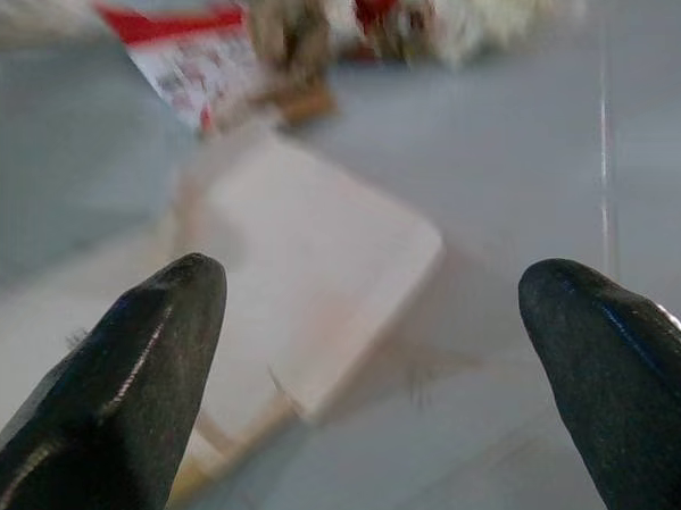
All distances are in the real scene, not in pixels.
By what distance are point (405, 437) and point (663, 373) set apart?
0.367ft

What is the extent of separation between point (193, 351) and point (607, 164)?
267 mm

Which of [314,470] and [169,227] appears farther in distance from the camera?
[169,227]

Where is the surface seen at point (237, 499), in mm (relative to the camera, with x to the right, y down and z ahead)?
(-32, 76, 145)

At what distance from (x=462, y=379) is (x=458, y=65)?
0.245 metres

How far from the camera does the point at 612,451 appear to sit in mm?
72

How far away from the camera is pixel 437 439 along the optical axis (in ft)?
0.527

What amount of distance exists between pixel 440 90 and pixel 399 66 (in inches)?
1.47

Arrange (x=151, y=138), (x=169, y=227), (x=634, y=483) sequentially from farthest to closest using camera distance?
(x=151, y=138), (x=169, y=227), (x=634, y=483)

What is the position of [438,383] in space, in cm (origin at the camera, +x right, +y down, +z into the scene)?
(3.6, 4.7, 17.3)

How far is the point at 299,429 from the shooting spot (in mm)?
159

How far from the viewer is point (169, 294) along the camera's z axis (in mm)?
77

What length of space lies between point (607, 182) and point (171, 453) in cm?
26.3

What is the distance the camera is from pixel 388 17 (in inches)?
11.66

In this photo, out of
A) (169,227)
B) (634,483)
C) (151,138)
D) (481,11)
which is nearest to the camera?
(634,483)

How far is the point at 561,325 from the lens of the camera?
0.087 meters

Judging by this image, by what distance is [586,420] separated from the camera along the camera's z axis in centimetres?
7.8

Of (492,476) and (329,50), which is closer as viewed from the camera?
(492,476)

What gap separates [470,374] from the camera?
175 millimetres

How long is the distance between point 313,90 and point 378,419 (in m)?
0.206

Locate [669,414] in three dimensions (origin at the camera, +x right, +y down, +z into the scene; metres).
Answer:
(0.042, 0.021, 0.061)

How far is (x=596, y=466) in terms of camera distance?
76mm

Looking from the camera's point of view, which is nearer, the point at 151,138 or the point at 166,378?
the point at 166,378
